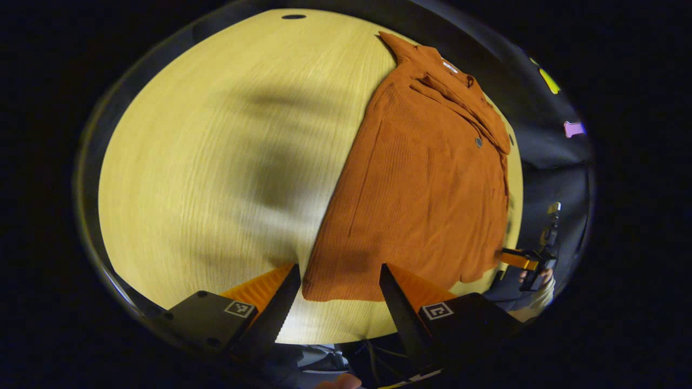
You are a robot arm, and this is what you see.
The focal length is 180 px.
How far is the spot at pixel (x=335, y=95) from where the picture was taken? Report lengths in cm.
Approximately 16.6 centimeters.
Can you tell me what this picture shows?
A fisheye view from a gripper shows a rust-orange garment lying on a pale wooden table, with another hand-held gripper at the right.
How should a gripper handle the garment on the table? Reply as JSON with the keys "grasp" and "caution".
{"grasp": "pinch a layer of fabric at an edge or corner", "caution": "lift gently and avoid pulling hard so the cloth does not bunch up or stretch"}
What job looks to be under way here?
Someone seems to be folding or arranging a garment with hand-held grippers.
